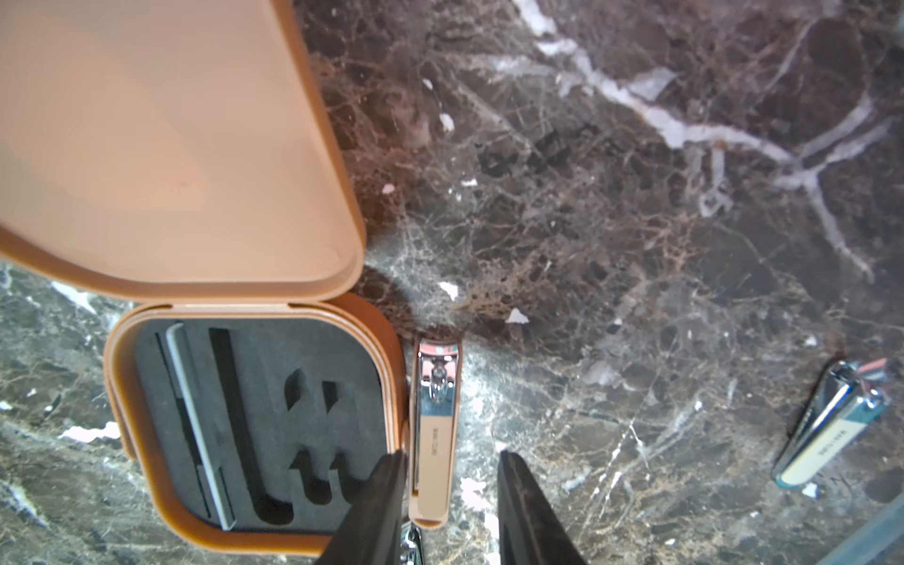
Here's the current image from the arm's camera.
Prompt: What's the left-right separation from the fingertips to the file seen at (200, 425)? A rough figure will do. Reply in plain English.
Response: For the file seen at (200, 425): 10 centimeters left.

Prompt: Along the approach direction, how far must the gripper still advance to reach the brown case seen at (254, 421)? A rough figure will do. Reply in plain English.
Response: Approx. 3 centimeters.

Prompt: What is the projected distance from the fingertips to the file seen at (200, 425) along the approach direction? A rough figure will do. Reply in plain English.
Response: About 3 centimeters.

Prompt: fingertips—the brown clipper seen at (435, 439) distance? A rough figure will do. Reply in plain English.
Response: I'd put it at 3 centimeters.

